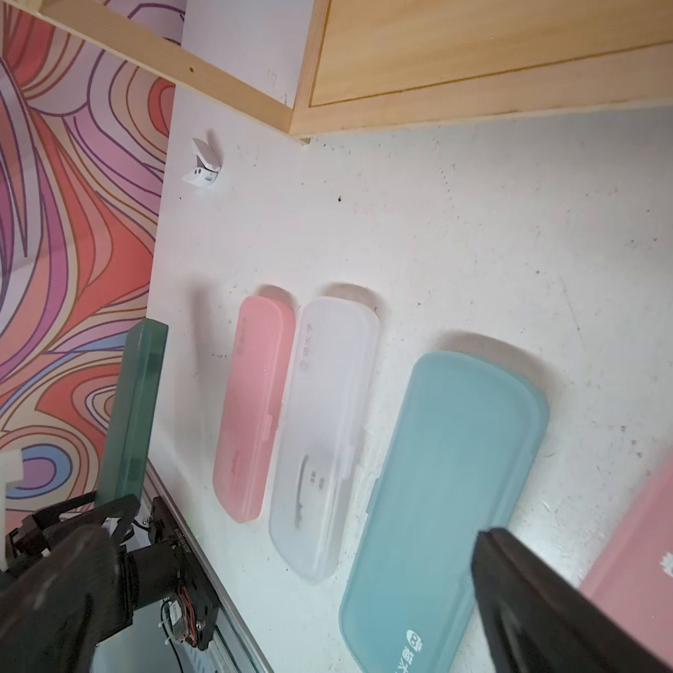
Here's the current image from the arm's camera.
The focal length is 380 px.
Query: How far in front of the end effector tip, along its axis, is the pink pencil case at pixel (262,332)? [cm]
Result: About 26.6 centimeters.
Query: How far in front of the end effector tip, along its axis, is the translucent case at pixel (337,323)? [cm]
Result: About 20.2 centimeters.
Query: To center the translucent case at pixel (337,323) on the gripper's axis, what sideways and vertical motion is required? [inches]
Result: The alignment correction needed for the translucent case at pixel (337,323) in gripper coordinates is 1.1 inches to the right and 1.3 inches down.
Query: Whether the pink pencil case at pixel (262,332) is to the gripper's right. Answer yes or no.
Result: No
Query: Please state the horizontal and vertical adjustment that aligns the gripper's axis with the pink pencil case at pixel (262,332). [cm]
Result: The in-plane displacement from the gripper axis to the pink pencil case at pixel (262,332) amounts to 3.8 centimeters to the left and 7.3 centimeters down.
